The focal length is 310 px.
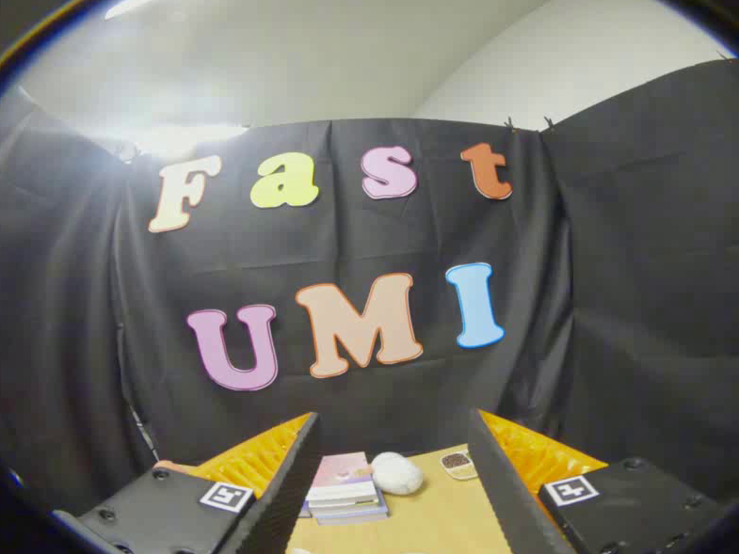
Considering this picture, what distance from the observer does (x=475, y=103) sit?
183.9cm

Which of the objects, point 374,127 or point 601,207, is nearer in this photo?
point 601,207

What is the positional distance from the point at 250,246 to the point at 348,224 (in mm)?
347

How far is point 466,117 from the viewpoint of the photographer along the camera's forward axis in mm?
1975

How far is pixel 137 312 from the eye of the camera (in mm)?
882

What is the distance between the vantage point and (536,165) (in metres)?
1.148

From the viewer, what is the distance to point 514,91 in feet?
4.627

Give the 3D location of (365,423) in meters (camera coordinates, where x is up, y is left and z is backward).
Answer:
(-0.552, 0.023, -0.913)

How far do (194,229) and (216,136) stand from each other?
493mm

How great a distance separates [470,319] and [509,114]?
1.480 meters

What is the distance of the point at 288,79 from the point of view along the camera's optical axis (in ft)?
6.663

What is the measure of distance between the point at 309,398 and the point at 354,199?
791 mm

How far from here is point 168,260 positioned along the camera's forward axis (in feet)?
3.107

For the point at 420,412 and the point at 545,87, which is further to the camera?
the point at 545,87

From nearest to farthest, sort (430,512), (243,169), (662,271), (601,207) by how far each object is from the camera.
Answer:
(430,512), (662,271), (601,207), (243,169)

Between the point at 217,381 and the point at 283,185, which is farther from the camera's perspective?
the point at 283,185

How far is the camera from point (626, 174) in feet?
2.405

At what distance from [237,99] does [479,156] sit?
2281 millimetres

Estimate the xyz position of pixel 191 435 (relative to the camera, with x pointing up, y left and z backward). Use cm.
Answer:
(-61.5, 64.7, -81.4)

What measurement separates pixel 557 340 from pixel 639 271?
44.7cm

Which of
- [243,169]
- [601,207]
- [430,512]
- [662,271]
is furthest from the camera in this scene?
[243,169]

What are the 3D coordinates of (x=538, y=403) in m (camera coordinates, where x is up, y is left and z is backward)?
(-0.532, -0.621, -0.929)

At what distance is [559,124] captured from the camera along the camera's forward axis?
103.1cm
